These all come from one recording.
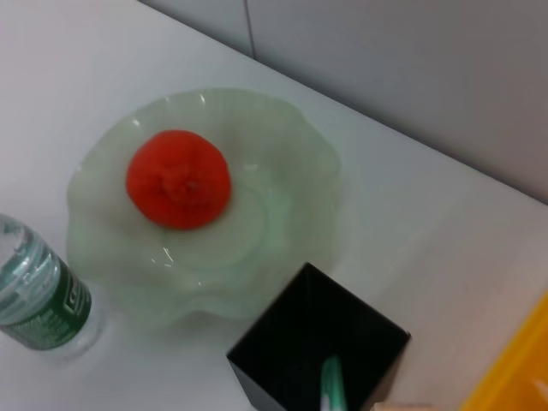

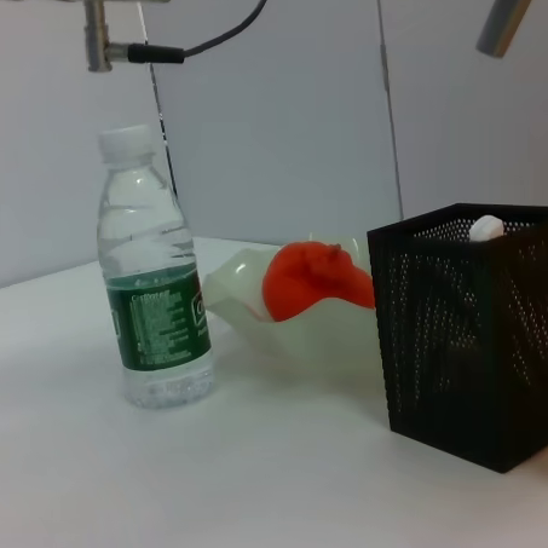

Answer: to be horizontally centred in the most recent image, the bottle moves right.
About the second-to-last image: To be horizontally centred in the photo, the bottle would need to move right.
